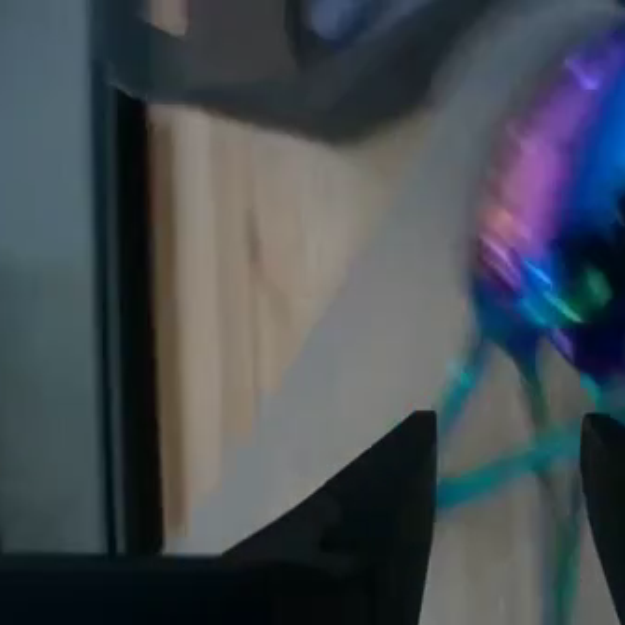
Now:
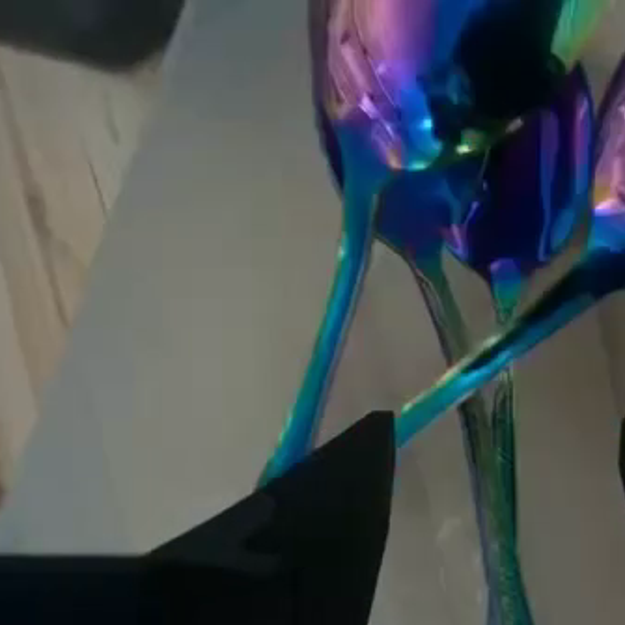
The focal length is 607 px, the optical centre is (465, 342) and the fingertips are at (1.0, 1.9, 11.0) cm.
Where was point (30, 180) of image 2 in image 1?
[254, 224]
